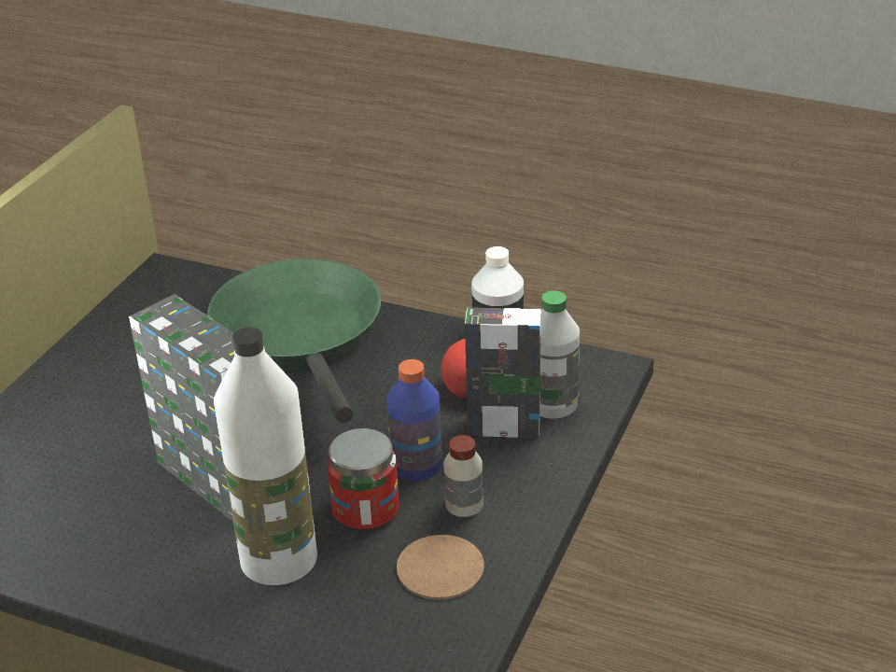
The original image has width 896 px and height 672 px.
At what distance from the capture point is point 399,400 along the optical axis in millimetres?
1643

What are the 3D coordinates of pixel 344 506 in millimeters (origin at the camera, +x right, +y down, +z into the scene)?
(-119, 196, 1612)

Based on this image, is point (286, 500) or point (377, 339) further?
point (377, 339)

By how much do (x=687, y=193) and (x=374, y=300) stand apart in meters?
2.324

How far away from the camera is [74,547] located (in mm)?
1624

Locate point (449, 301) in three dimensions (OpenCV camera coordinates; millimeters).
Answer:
(4, -90, 3685)

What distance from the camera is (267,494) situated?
4.875 feet

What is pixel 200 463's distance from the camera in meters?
1.646

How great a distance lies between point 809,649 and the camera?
267.9cm

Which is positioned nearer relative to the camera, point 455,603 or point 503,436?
point 455,603

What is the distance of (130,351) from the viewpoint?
6.362ft

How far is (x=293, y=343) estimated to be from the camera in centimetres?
193.6

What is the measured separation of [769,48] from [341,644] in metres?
3.504

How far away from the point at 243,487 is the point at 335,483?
14.6 cm

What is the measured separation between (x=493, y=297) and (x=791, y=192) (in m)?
2.475

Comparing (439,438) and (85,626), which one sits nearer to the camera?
(85,626)

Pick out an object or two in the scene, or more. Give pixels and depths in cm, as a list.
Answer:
- jar (363, 479): 158.6 cm

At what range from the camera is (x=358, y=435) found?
1.623m
